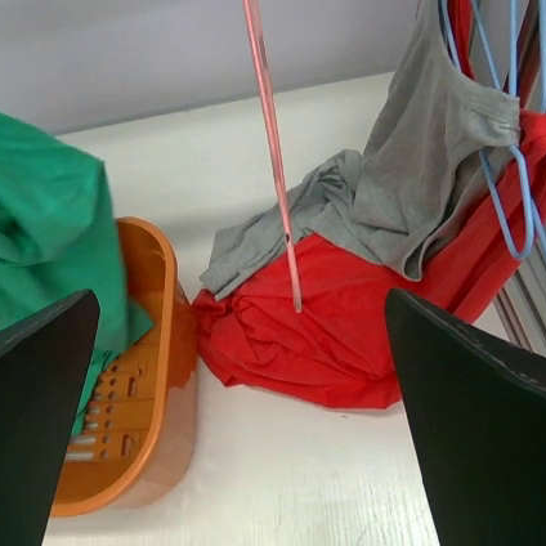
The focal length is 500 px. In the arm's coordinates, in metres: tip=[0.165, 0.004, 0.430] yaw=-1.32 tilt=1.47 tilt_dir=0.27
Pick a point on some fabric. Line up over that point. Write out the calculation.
Fabric: at (0, 191)
Spot straight below the gripper: (324, 493)
Gap right in the picture: about -0.206 m
Gap up in the picture: about 0.170 m
Picture right, in the arm's axes = (cos(yaw), sin(yaw)) = (cos(-1.32), sin(-1.32)) = (0.248, -0.969)
Picture up, in the arm's axes = (-sin(yaw), cos(yaw)) = (0.969, 0.248)
Move = gap right * picture right + gap up * picture up = -0.206 * (0.248, -0.969) + 0.170 * (0.969, 0.248) = (0.114, 0.242) m
New position = tip + move = (0.165, 0.004) + (0.114, 0.242) = (0.279, 0.246) m
Length of the move = sqrt(0.114^2 + 0.242^2) = 0.268 m
Lined up already (within 0.02 m)? 0.268 >= 0.02, so no
